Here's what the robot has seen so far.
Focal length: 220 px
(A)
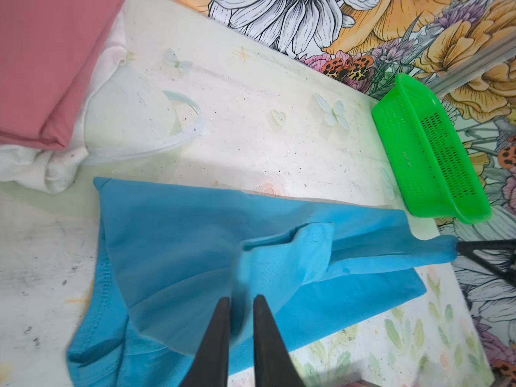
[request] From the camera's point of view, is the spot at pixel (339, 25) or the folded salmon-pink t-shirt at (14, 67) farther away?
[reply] spot at pixel (339, 25)
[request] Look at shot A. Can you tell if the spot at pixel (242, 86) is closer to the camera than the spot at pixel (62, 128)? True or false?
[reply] False
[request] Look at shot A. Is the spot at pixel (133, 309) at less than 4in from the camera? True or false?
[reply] False
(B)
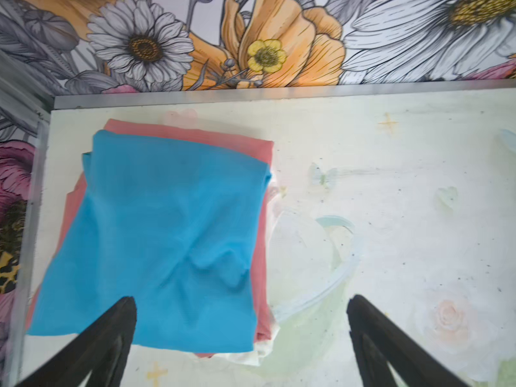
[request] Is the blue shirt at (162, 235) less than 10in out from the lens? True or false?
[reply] True
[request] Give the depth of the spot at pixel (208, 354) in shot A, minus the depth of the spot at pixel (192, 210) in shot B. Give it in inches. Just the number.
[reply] -6
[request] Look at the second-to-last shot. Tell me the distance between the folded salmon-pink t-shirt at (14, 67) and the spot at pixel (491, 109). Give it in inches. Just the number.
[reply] 38
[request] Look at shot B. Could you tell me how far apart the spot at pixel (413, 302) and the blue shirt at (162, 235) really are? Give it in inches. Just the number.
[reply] 13
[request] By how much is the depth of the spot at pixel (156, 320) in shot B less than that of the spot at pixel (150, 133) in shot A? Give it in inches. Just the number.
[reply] 3
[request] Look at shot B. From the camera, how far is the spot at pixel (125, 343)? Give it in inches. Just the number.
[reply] 3
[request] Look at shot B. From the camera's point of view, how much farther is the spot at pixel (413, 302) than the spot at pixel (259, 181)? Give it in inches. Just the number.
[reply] 3
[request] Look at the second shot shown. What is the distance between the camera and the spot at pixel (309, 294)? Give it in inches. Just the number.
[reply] 12
